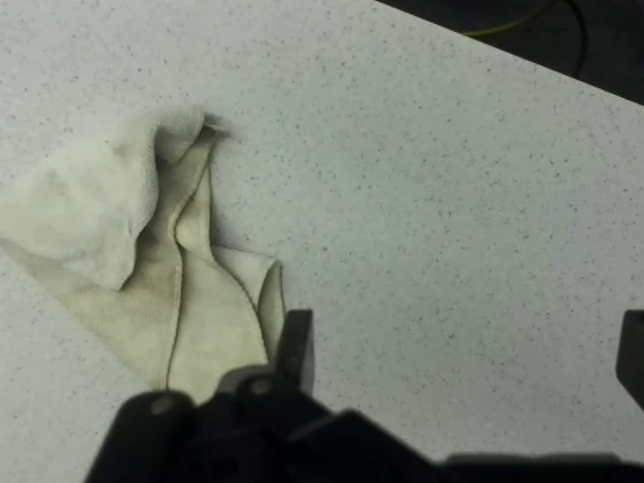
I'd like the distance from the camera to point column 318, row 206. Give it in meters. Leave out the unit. 0.350
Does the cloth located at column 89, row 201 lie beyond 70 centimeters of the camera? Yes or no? No
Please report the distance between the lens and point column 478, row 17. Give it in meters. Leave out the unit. 1.145
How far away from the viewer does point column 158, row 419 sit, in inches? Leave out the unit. 4.1
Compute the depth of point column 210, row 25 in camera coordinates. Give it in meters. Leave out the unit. 0.328
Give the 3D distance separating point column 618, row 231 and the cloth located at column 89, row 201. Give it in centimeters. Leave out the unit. 31.9
